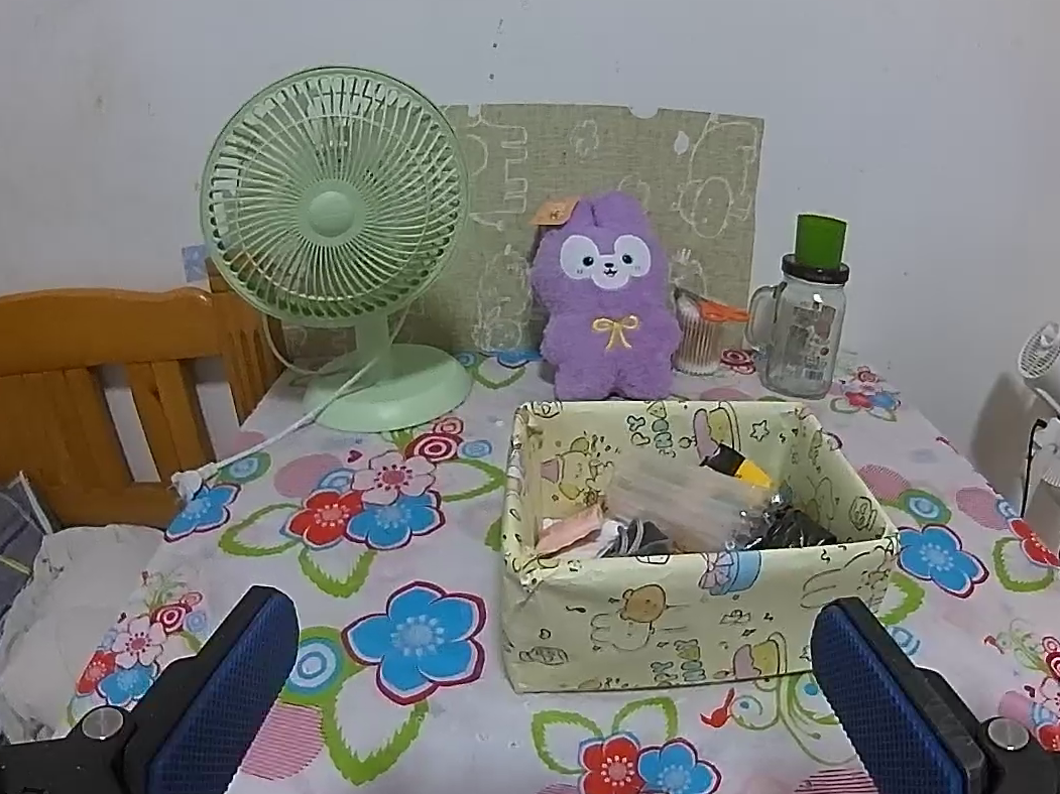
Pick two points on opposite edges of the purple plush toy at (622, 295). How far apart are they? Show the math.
Real size ≈ 13.6 cm
Opposite edges: (540, 308), (672, 288)
Apparent size = √((672 − 540)² + (308 − 288)²) = 134 px
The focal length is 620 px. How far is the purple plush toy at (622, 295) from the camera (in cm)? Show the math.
Depth = focal length × real size ÷ apparent size = 620 × 13.6 ÷ 134 = 62.9 cm
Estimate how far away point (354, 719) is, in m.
0.291
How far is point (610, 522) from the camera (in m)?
0.366
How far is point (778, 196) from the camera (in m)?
0.661
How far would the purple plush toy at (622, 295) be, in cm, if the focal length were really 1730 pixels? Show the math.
Depth = focal length × real size ÷ apparent size = 1730 × 13.6 ÷ 134 = 175.6 cm
